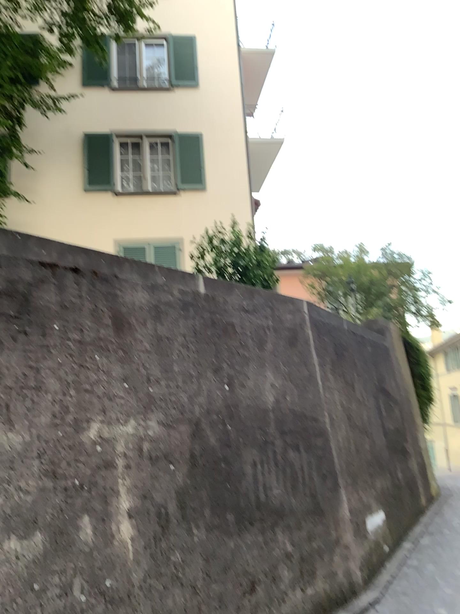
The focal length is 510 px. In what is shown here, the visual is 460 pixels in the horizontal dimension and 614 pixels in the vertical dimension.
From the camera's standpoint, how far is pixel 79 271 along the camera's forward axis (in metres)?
3.01

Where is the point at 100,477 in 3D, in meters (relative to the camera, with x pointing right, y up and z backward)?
(-0.70, -0.92, -2.75)

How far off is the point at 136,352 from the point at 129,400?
12.4 inches

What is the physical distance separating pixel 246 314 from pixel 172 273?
92 cm

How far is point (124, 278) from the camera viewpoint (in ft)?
10.8

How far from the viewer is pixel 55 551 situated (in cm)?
243

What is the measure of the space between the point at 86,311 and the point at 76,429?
0.68 m

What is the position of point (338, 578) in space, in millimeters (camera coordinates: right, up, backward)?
(911, -2323, -4387)

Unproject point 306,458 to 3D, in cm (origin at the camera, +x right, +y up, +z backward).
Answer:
(66, -134, -451)

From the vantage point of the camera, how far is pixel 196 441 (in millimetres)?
3441

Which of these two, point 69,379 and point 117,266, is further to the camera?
point 117,266

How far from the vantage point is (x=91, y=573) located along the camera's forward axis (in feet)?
8.33

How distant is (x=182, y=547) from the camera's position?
121 inches

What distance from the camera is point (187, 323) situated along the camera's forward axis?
3.71 metres

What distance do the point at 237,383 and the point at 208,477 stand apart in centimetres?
79

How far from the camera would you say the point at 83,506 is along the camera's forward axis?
2.63m

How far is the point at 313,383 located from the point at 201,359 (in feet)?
5.27

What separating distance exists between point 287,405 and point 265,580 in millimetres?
1396

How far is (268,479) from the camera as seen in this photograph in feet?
13.1
